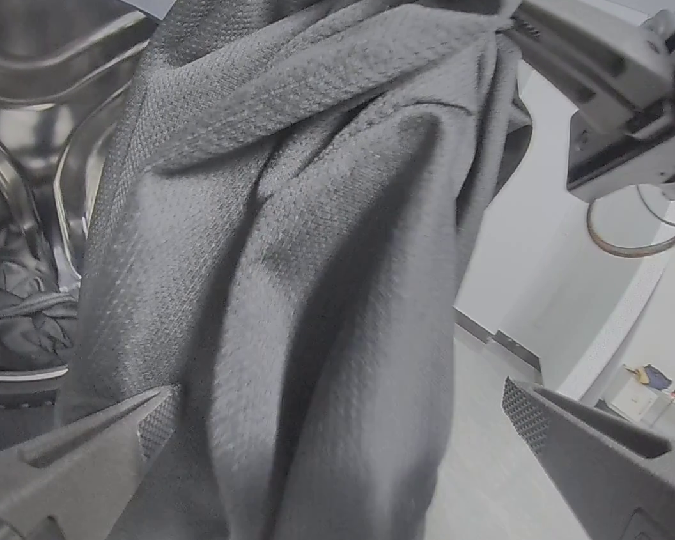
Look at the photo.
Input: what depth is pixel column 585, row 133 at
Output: about 0.128 m
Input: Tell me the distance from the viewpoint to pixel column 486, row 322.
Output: about 2.411 m
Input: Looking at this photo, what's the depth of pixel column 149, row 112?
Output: about 0.075 m
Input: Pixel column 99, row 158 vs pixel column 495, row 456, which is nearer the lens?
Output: pixel column 99, row 158
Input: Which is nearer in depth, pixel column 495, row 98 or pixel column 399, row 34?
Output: pixel column 399, row 34
